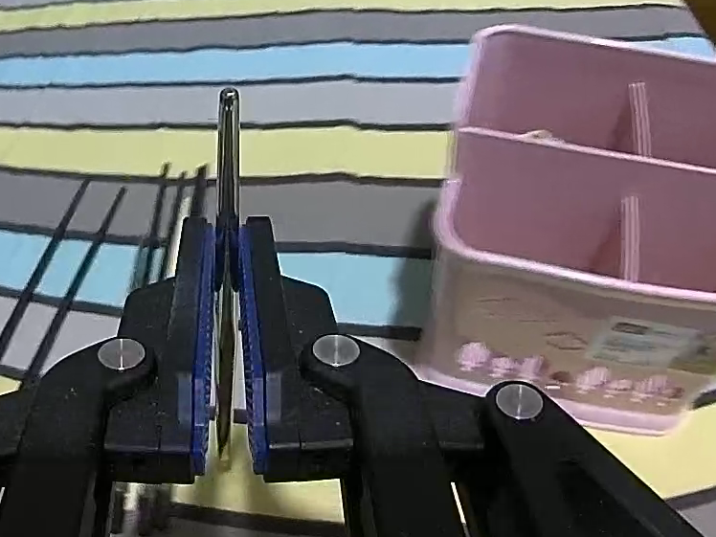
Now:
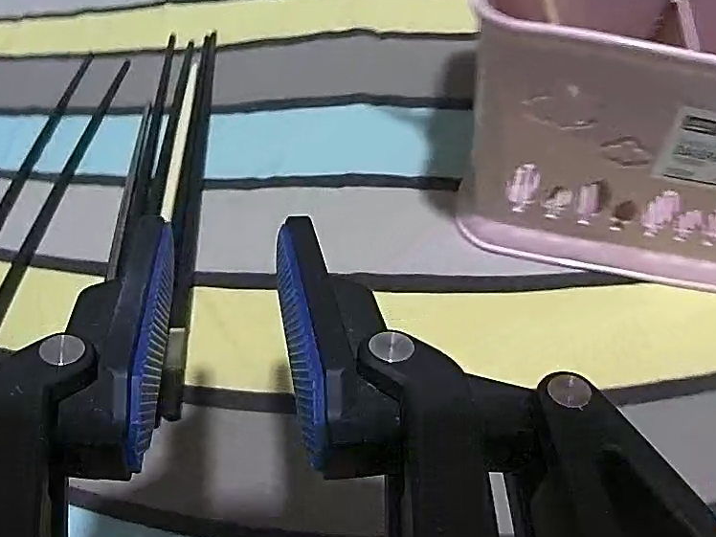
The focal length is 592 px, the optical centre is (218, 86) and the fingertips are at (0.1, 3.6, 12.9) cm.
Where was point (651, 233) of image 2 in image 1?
[584, 391]
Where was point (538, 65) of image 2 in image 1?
[488, 281]
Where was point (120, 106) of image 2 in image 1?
[116, 235]
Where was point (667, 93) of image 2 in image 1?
[601, 307]
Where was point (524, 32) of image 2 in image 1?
[476, 261]
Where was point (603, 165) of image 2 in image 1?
[543, 348]
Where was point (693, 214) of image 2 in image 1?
[622, 382]
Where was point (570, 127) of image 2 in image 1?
[515, 321]
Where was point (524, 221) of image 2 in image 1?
[472, 377]
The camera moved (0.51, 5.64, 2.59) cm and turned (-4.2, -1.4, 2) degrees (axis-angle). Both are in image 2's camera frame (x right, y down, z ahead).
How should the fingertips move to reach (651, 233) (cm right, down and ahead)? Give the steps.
In image 1: (584, 391)
Lens distortion: too large to triangulate
Estimated depth ≈ 17.2 cm
Right of the camera ≈ 16.2 cm
Down from the camera ≈ 5.5 cm
Offset = (right, down, depth) - fingertips = (16.2, 5.5, 17.2) - (0.1, 3.6, 12.9) = (16.1, 1.9, 4.3) cm
Between the fingers? no
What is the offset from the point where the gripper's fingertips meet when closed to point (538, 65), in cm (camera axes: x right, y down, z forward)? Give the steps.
In image 1: (488, 281)
Lens distortion: too large to triangulate
Estimated depth ≈ 15.6 cm
Right of the camera ≈ 9.4 cm
Down from the camera ≈ -0.6 cm
Offset = (right, down, depth) - fingertips = (9.4, -0.6, 15.6) - (0.1, 3.6, 12.9) = (9.3, -4.2, 2.7) cm
Between the fingers? no
